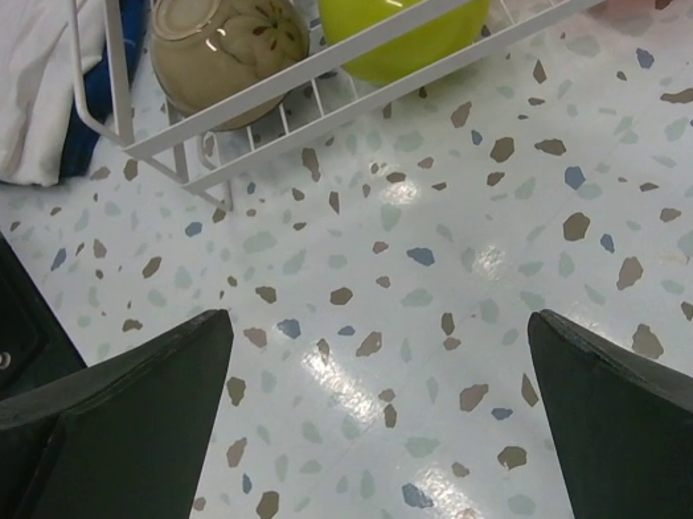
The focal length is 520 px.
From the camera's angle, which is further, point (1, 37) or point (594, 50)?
point (1, 37)

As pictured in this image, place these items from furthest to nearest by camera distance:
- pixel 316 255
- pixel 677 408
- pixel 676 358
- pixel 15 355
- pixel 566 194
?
pixel 15 355
pixel 316 255
pixel 566 194
pixel 676 358
pixel 677 408

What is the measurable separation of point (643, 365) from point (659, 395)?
0.056ft

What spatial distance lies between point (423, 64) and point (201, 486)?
1.011 feet

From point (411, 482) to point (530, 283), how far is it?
0.14m

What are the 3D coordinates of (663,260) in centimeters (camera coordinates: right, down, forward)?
(18.0, 0.1, 28.2)

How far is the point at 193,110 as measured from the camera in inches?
13.84

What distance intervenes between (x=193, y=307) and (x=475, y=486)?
23.4cm

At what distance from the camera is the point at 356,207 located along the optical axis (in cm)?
36.7

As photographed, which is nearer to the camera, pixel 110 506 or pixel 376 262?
pixel 110 506

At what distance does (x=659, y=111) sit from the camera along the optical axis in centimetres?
30.6

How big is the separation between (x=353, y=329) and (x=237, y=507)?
0.448 ft

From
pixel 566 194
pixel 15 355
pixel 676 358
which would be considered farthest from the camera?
pixel 15 355

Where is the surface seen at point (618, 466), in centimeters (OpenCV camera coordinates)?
(5.0, 3.8, 9.1)

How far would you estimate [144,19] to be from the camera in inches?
19.76

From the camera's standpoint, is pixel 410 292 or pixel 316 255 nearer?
pixel 410 292

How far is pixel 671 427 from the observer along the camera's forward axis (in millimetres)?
74

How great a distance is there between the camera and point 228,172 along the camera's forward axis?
0.35 metres

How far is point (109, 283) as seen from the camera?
43.3 centimetres

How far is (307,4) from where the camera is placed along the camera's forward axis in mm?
438

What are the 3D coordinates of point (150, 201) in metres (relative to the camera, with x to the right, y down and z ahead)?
(-0.162, -0.048, 0.441)

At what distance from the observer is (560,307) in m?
0.30
